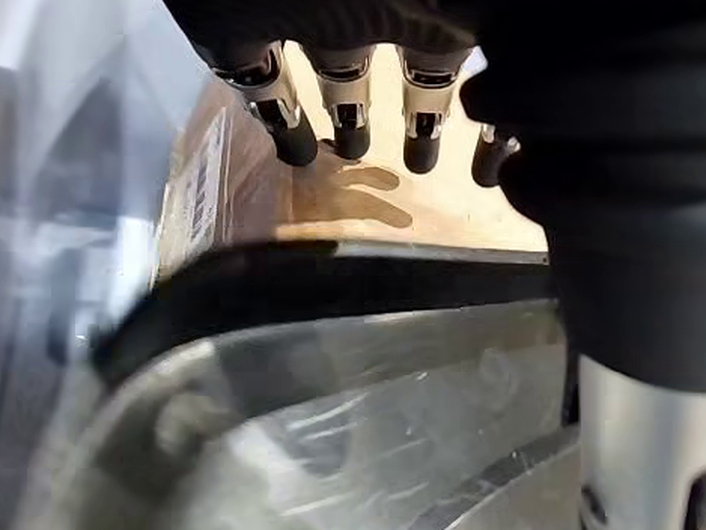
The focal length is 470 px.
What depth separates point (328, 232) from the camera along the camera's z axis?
16.0 cm

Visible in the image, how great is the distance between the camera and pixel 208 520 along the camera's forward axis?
15.3cm

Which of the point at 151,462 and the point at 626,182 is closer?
the point at 626,182

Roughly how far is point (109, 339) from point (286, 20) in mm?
116

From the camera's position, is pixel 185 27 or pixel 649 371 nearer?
pixel 649 371

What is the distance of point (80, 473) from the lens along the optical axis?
0.14 metres

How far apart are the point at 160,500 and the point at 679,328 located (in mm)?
155

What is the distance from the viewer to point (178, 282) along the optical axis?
15.0cm

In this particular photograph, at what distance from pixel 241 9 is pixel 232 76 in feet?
0.14

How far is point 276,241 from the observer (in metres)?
0.15

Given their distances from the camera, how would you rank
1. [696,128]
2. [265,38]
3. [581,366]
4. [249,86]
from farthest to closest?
[249,86]
[265,38]
[581,366]
[696,128]

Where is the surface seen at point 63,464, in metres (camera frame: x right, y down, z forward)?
(-0.082, 0.057, 0.136)

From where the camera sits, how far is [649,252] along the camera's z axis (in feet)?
0.17

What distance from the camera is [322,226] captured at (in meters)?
0.16

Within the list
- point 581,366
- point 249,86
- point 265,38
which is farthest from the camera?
point 249,86

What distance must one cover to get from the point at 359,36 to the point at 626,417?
0.08 metres

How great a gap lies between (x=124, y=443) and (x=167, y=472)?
0.02m

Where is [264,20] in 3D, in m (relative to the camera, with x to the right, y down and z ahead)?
(-0.016, -0.043, 0.086)

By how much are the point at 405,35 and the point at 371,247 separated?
0.249 ft

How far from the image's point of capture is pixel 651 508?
0.217 feet

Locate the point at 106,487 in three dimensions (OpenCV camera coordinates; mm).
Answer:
(-72, 66, 141)

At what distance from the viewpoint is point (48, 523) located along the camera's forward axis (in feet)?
0.43

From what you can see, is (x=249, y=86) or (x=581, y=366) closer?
(x=581, y=366)
